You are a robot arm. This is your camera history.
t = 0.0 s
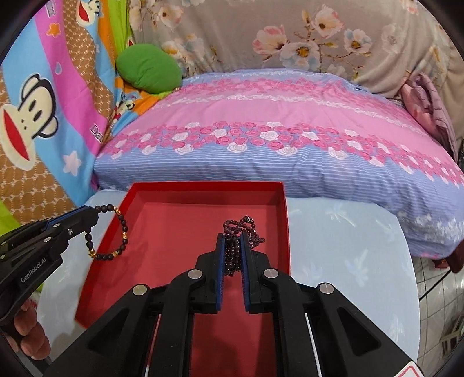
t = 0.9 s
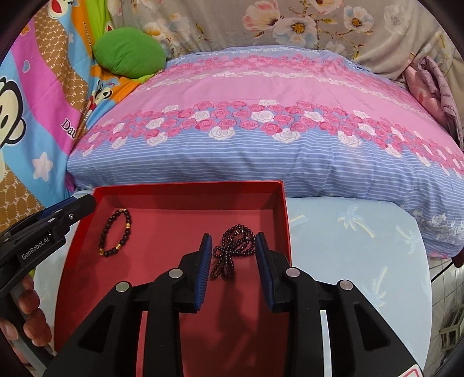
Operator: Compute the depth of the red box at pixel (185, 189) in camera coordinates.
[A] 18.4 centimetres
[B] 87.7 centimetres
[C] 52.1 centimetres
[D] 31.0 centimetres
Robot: A
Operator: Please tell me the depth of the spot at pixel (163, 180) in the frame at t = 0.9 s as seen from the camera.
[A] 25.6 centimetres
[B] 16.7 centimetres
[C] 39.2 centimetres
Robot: A
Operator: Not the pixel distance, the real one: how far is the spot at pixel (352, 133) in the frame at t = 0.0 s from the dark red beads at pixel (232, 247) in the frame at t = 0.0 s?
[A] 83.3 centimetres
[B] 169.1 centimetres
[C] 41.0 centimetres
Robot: C
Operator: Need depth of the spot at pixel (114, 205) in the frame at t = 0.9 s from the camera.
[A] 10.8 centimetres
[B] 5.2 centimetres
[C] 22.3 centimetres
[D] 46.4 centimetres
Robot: C
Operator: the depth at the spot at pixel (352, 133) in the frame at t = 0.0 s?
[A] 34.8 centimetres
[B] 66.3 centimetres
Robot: A
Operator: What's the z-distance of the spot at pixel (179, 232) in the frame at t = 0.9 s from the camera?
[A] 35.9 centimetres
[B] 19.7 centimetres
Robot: B
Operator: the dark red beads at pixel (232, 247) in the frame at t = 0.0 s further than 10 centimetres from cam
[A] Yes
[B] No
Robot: A
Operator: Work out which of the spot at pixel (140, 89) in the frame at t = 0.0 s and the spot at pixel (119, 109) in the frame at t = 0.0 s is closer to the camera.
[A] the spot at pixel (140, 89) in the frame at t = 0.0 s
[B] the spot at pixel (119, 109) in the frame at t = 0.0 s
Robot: B
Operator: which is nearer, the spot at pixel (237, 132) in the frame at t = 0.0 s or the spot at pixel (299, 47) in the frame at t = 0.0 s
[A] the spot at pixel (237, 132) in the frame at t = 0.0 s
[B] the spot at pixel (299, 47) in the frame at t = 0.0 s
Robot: A
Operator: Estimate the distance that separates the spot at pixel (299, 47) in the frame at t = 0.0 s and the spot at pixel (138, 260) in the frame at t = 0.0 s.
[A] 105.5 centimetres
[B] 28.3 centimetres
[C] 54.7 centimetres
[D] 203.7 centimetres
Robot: A
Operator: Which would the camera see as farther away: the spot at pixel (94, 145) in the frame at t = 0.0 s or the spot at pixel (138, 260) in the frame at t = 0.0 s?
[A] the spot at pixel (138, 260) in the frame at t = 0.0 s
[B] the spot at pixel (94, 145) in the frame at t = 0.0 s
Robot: B
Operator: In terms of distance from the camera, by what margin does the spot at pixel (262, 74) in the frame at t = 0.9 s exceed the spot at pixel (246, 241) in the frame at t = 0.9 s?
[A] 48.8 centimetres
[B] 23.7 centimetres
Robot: B
